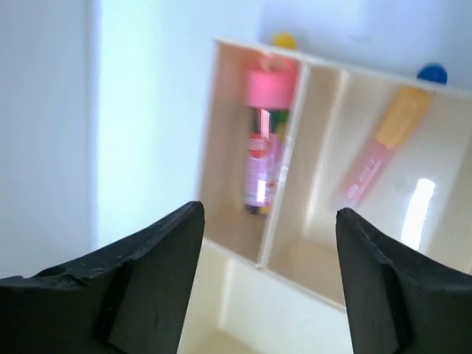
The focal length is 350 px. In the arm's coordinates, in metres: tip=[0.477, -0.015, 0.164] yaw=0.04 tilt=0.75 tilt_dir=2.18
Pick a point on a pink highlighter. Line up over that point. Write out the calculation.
Pink highlighter: pixel (410, 105)
Where the gripper would land: (363, 150)
Offset right in the picture ≈ 0.036 m
Offset up in the picture ≈ 0.039 m
Picture right, in the arm's axes = (cos(yaw), sin(yaw)) = (cos(0.04), sin(0.04)) = (0.999, 0.040)
Picture up, in the arm's axes = (-sin(yaw), cos(yaw)) = (-0.040, 0.999)
Move = offset right · picture right + offset up · picture up = 0.036 · (0.999, 0.040) + 0.039 · (-0.040, 0.999) = (0.034, 0.040) m
Target = tip + move = (0.477, -0.015) + (0.034, 0.040) = (0.511, 0.025) m
Length of the move = √(0.034² + 0.040²) = 0.052 m
Lined up before the move (within 0.02 m)? 0.052 ≥ 0.02, so no
